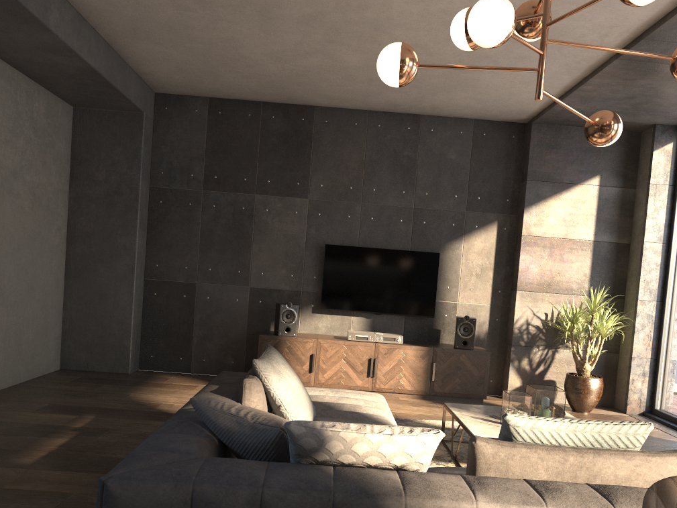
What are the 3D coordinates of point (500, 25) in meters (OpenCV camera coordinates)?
(0.62, -0.87, 2.37)

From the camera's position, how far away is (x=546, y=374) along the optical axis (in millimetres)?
6407

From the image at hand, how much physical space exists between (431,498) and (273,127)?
18.0ft

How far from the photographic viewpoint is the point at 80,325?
20.5 ft

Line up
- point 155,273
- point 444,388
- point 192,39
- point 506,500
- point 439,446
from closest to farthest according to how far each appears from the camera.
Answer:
point 506,500 < point 439,446 < point 192,39 < point 444,388 < point 155,273

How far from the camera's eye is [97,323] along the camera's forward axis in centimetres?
625

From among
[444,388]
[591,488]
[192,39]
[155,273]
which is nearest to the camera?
[591,488]

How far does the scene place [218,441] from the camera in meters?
2.16

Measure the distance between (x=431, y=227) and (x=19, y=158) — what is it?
13.4 ft

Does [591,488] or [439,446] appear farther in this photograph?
[439,446]

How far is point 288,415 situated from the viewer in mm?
2926

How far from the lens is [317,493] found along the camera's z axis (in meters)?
1.69

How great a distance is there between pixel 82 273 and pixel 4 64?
2149 millimetres

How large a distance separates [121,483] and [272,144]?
532 cm

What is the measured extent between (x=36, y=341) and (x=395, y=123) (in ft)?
14.2

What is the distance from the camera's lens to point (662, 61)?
4.61 metres

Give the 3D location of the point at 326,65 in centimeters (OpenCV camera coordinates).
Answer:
(-11, -165, 540)

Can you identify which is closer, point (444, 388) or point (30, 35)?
point (30, 35)

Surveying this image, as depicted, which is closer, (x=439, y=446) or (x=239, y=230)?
(x=439, y=446)

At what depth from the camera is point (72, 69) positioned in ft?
16.7

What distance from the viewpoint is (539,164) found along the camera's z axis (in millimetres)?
6493

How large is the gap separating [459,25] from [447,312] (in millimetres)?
4170

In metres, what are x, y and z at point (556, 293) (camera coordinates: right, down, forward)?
(2.38, 0.43, 6.44)
